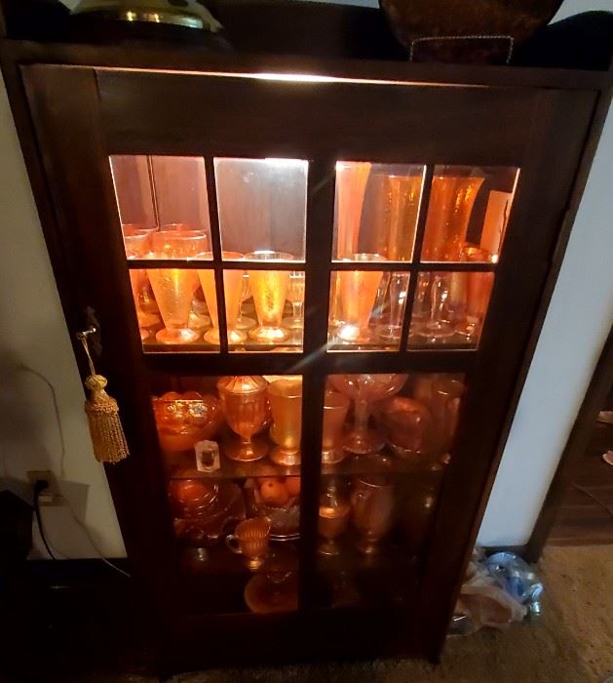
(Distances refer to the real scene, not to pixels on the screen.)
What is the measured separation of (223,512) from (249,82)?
919 millimetres

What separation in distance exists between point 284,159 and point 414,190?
20cm

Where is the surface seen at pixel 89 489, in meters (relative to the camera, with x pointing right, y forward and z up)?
(-0.60, 1.28, -0.41)

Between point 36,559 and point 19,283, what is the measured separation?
88 centimetres

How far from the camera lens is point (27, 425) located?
1.17 metres

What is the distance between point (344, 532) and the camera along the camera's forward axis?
114cm

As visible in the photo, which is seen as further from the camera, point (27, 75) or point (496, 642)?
point (496, 642)

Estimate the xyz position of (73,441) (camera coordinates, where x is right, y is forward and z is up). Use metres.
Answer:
(-0.60, 1.20, -0.26)

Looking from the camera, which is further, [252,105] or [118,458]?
[118,458]

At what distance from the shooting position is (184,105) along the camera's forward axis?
1.87 ft

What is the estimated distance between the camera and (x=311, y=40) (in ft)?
2.61

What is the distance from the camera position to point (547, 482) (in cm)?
140

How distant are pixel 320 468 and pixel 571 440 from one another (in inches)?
32.7

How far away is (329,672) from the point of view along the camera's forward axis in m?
1.17

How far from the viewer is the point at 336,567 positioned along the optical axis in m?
1.11

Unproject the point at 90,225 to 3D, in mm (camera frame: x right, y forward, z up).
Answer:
(-296, 631, 158)

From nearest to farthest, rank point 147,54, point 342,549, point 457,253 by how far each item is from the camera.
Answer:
1. point 147,54
2. point 457,253
3. point 342,549

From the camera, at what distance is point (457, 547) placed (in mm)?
991

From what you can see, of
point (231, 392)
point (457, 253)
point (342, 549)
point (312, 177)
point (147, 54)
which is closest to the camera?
point (147, 54)

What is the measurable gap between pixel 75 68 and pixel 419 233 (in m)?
0.49

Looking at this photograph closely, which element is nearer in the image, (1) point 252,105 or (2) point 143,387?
(1) point 252,105

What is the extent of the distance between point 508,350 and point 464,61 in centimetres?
44

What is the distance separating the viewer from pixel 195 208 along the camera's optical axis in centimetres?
69
